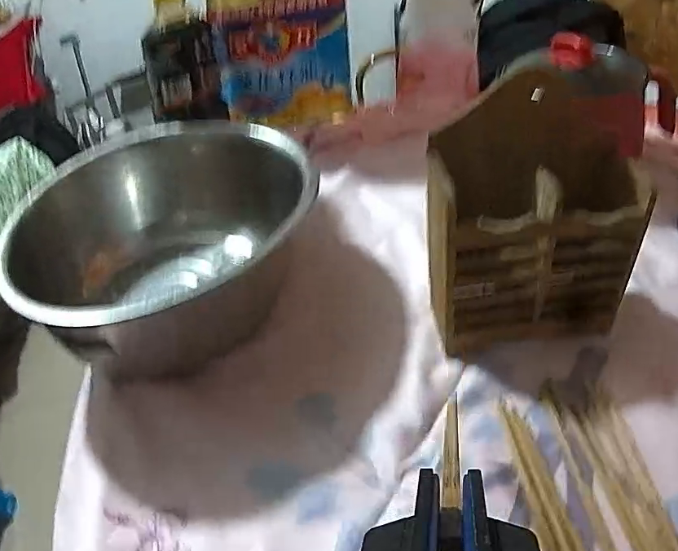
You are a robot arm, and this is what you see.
Distance of point x=615, y=379 from the lens? (Unit: cm) Answer in JSON.
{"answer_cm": 33.6}

Straight-line distance, point x=615, y=379 to point x=398, y=266? (Unit: cm) Answer in JSON.
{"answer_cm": 21.6}

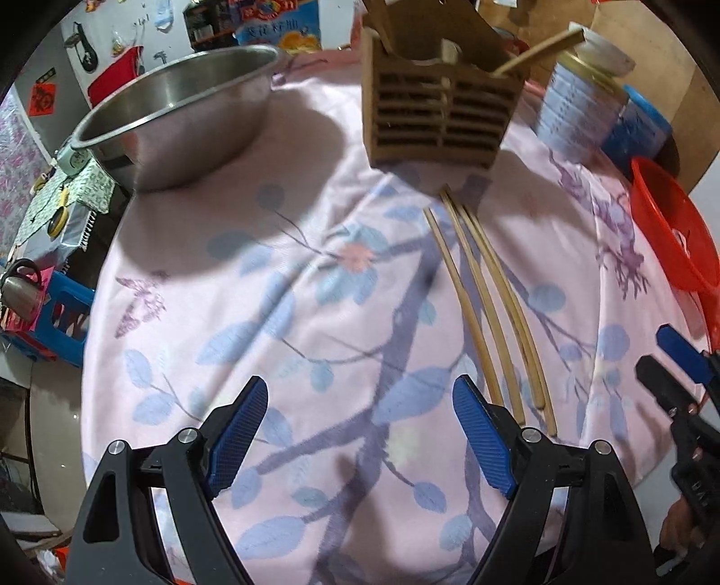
Distance of point x=254, y=213 from the lens? (Unit: cm) Answer in JSON.
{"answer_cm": 22.5}

Straight-line distance, point x=254, y=213 to point x=580, y=304? (Unit: cm) Answer in JSON.
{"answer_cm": 30.9}

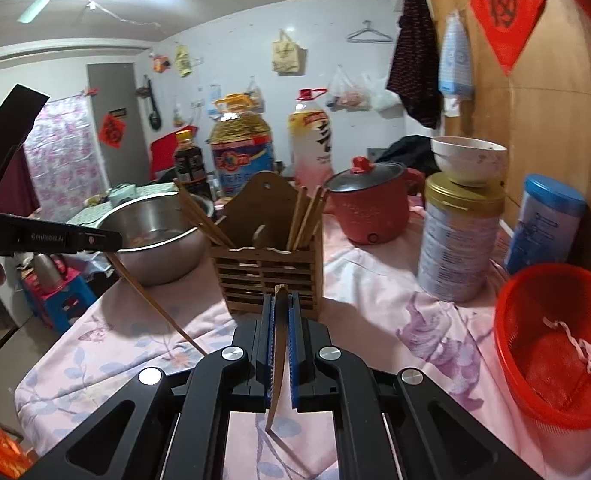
Distance of point x=253, y=49 from the lens? (Unit: cm) Answer in JSON.
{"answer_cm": 214.2}

Straight-line distance, point x=258, y=445 to point x=253, y=49? (Unit: cm) Answer in JSON.
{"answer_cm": 290.0}

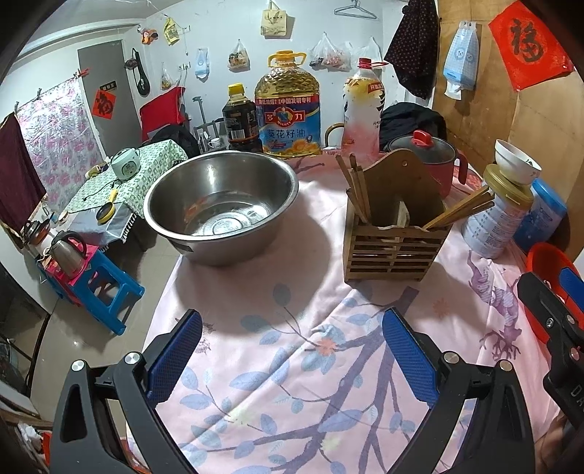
Distance of point x=247, y=258 from the lens? (Unit: cm) Answer in JSON.
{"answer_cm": 37.9}

Straight-line distance, point x=417, y=202 to point x=247, y=258? (Unit: cm) Answer in JSON.
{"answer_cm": 28.7}

